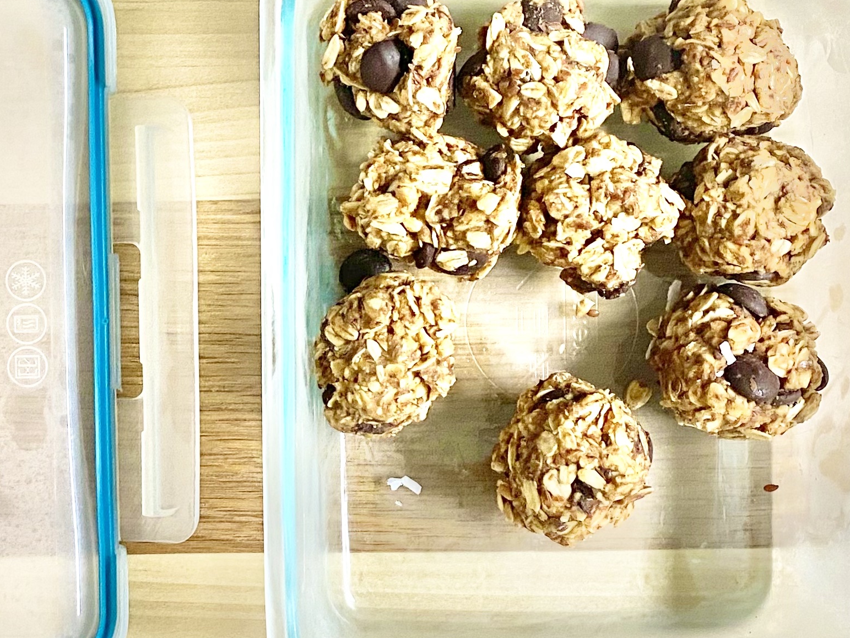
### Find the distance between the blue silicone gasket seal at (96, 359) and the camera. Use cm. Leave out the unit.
55.4

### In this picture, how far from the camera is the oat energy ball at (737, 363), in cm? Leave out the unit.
52.6

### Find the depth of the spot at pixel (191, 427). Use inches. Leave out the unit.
21.5

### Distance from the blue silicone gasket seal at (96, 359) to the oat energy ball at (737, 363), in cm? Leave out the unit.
17.0

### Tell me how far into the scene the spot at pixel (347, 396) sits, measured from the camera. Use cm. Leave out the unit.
53.1

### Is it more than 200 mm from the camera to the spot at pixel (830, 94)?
Yes

